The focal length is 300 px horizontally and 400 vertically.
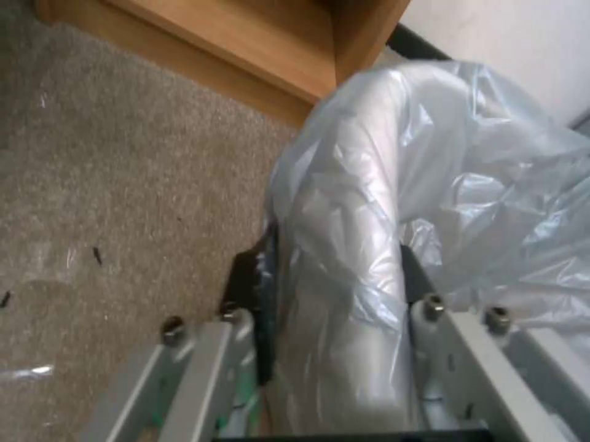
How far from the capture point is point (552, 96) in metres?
0.71

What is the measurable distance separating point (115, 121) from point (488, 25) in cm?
70.4

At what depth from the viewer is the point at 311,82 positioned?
1.512 ft

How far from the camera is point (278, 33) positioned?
46.4cm

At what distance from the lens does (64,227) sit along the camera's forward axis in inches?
12.13

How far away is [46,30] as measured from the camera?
1.220 feet

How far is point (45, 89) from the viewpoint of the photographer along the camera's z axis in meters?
0.35

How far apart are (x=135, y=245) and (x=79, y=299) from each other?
0.214 ft

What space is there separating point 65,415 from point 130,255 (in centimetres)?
12.2

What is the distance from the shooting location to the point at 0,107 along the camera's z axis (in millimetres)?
322

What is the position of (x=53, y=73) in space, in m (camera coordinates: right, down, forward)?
(-0.295, -0.138, 0.359)

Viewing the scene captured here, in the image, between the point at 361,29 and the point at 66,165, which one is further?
the point at 361,29

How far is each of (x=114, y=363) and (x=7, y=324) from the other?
91mm

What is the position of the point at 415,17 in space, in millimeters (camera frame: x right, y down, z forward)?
(241, -314, 600)

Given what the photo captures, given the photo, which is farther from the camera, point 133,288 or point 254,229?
point 254,229

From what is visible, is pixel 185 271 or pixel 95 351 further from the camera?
pixel 185 271

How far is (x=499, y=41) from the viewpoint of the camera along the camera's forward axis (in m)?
0.64
